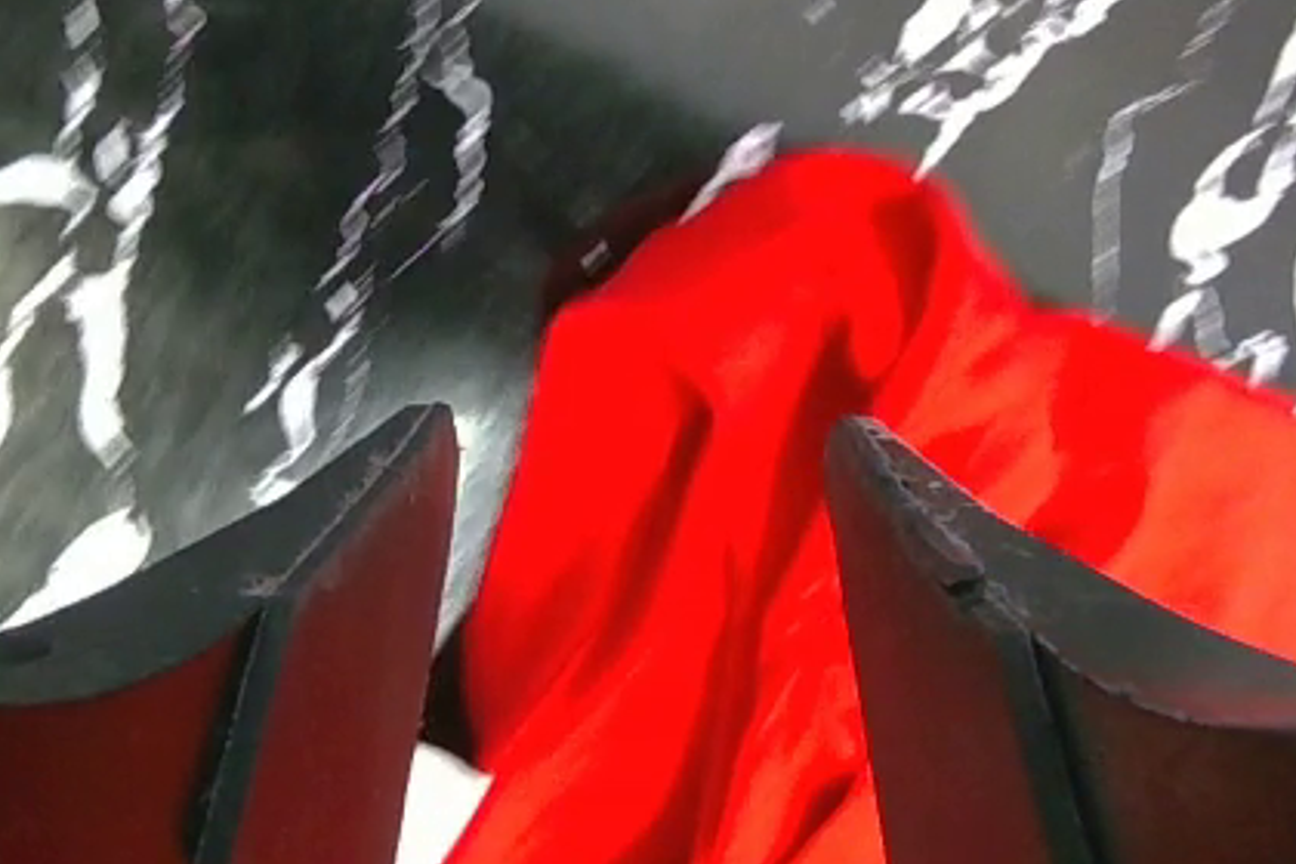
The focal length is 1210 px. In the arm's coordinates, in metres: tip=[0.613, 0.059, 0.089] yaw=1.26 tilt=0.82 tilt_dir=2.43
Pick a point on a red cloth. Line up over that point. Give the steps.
Red cloth: pixel (668, 856)
Going straight down, the gripper lands at: (489, 347)
Gap right in the picture ≈ 0.032 m
Gap up in the picture ≈ -0.100 m
Picture right, in the arm's axes = (cos(yaw), sin(yaw)) = (cos(1.26), sin(1.26)) = (0.306, 0.952)
Picture up, in the arm's axes = (-sin(yaw), cos(yaw)) = (-0.952, 0.306)
Move = gap right × picture right + gap up × picture up = 0.032 × (0.306, 0.952) + (-0.100) × (-0.952, 0.306) = (0.105, 0.000) m
New position = tip + move = (0.613, 0.059) + (0.105, 0.000) = (0.718, 0.059) m
Distance to move = √(0.105² + 0.000²) = 0.105 m
Lined up already (within 0.02 m)? 0.105 ≥ 0.02, so no
